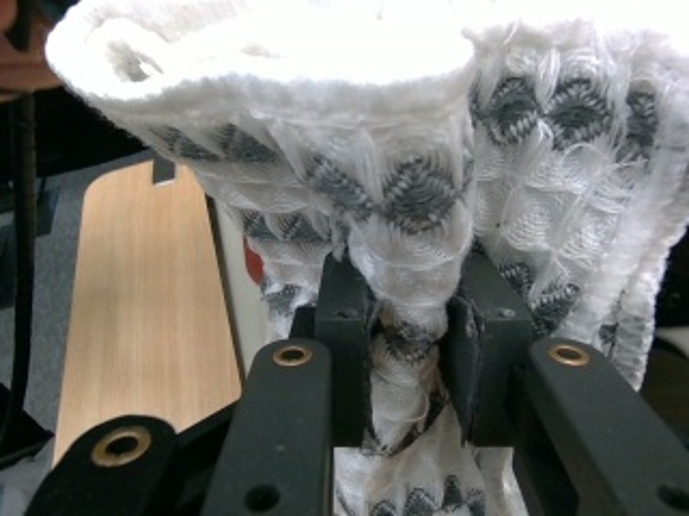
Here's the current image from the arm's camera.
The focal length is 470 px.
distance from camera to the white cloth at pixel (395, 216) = 6.9cm
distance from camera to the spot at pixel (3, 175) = 136.4cm
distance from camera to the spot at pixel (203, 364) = 31.3cm
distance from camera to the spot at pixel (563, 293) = 8.5cm
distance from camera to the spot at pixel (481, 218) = 8.6cm
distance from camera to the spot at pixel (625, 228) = 7.7cm
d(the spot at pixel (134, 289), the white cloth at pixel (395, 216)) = 33.4cm
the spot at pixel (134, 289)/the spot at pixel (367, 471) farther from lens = The spot at pixel (134, 289)
